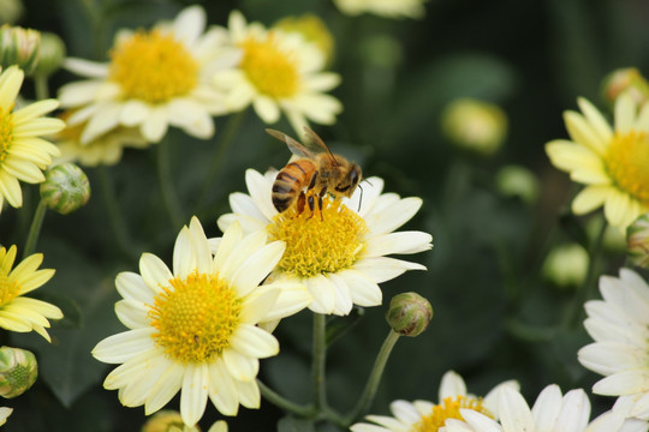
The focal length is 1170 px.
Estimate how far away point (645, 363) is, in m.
0.165
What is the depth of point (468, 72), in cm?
25.7
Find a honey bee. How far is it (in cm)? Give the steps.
Location: (313, 174)
Edges: (275, 179), (359, 169)
Size in pixels = sqrt((359 - 275)^2 + (179 - 169)^2) = 85 px
Actual size: about 1.2 cm
Depth = focal length * actual size / size in pixels = 1170 * 1.2 / 85 = 16.5 cm
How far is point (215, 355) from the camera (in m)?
0.154
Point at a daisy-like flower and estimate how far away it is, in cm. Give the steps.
Location: (198, 323)
Edges: (124, 402), (275, 241)
Size in pixels = sqrt((275 - 124)^2 + (402 - 241)^2) = 221 px
Actual size: about 2.9 cm
Depth = focal length * actual size / size in pixels = 1170 * 2.9 / 221 = 15.4 cm
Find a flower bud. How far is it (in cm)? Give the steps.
Location: (475, 125)
Edges: (442, 113), (504, 137)
Size in pixels = sqrt((504 - 442)^2 + (137 - 113)^2) = 66 px
Actual size: about 1.3 cm
Depth = focal length * actual size / size in pixels = 1170 * 1.3 / 66 = 23.0 cm
